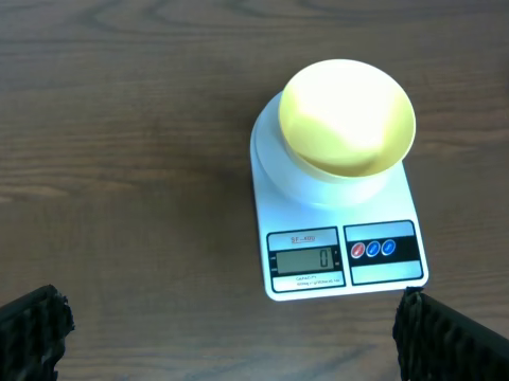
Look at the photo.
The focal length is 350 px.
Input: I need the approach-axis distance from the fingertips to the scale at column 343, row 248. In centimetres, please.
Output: 19.5 cm
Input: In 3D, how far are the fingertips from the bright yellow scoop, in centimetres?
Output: 29.0 cm
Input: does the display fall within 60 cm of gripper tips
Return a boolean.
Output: true
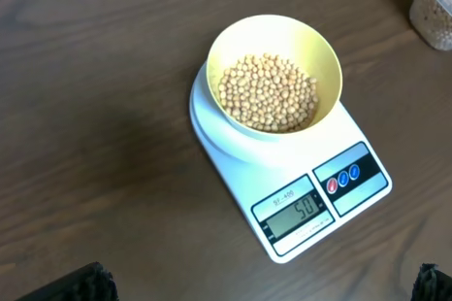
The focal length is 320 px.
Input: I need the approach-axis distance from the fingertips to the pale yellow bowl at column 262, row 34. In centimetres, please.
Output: 25.8 cm
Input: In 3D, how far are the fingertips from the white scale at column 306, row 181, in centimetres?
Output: 22.3 cm
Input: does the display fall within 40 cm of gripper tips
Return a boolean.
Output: true
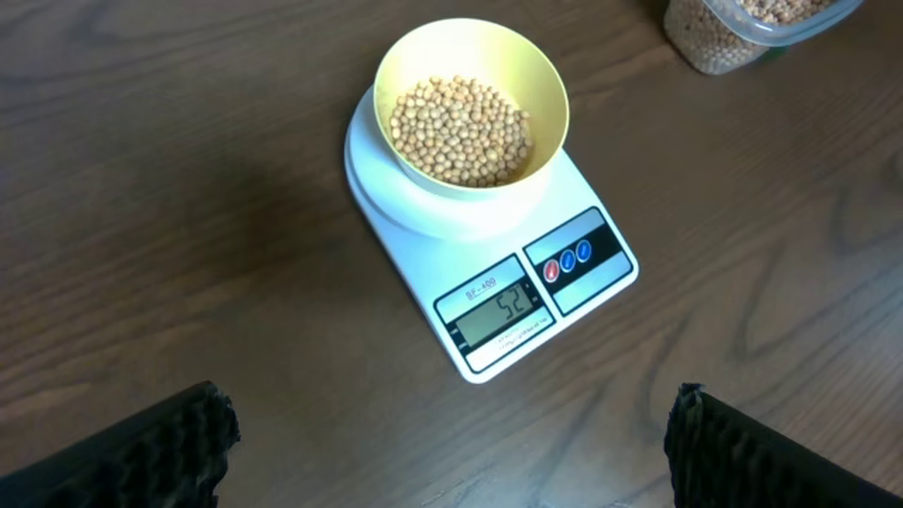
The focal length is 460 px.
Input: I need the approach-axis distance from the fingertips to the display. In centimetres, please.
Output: 18.7 cm
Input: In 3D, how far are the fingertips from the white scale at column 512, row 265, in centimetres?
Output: 22.3 cm
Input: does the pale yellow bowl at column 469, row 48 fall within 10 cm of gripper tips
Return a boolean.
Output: false
